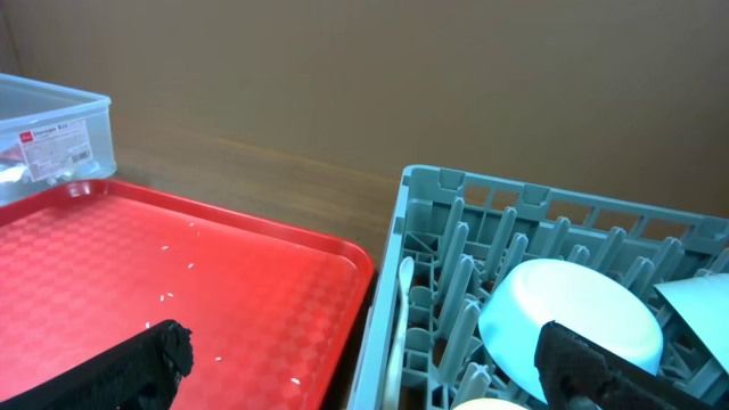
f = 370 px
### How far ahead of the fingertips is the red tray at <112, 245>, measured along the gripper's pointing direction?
roughly 25.9 cm

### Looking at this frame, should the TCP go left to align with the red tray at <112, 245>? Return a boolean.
true

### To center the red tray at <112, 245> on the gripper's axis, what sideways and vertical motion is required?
26.4 cm to the left / 12.9 cm down

